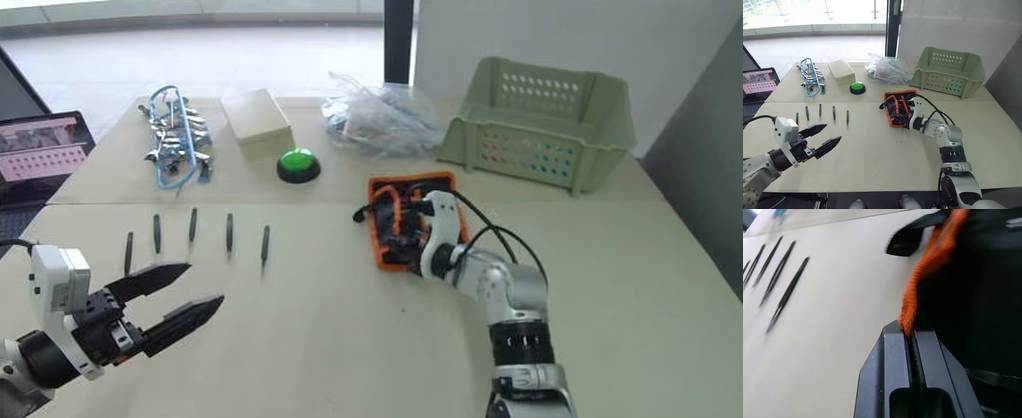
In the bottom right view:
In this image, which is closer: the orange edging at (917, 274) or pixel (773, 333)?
Closer: the orange edging at (917, 274)
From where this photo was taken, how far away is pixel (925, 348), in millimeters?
The camera is 70 mm from pixel (925, 348).
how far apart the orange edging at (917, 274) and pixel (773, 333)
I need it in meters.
It comes to 0.21 m.
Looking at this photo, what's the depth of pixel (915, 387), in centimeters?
I'd estimate 6 cm.
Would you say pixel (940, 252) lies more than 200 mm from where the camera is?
no
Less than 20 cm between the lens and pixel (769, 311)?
no
